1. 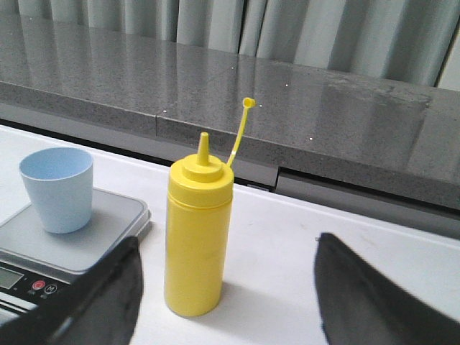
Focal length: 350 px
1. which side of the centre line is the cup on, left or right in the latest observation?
left
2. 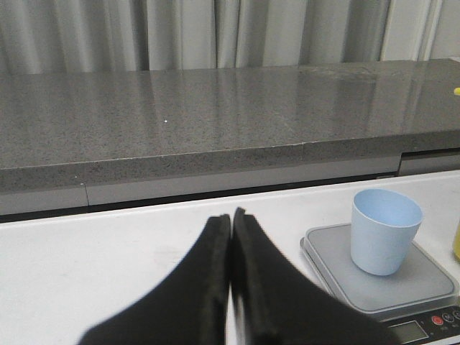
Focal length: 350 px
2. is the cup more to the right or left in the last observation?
right
